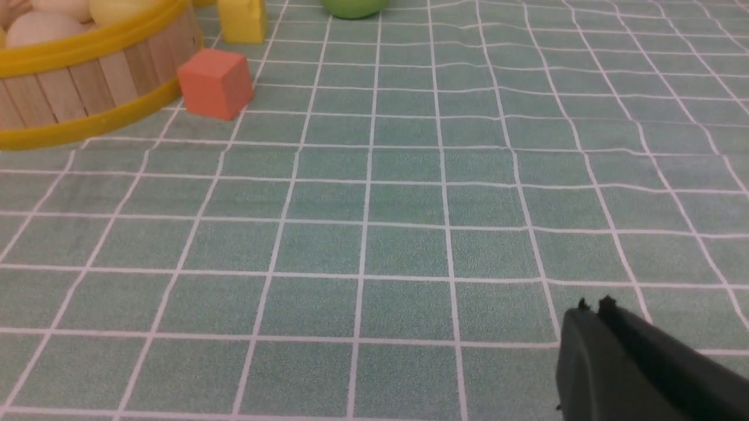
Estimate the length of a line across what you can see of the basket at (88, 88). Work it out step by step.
Actual size ≈ 7.0 cm
Opposite edges: (87, 32), (110, 130)
Size in the image = √((110 - 87)² + (130 - 32)²) = 101 px
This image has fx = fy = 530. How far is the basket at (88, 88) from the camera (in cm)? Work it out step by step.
Distance from the camera = focal length · actual size / size in the image = 530 · 7.0 / 101 = 36.7 cm
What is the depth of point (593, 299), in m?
0.271
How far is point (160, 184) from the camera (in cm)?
36.5
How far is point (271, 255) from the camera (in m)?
0.309
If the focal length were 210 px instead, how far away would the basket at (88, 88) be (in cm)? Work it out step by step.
Distance from the camera = focal length · actual size / size in the image = 210 · 7.0 / 101 = 14.6 cm
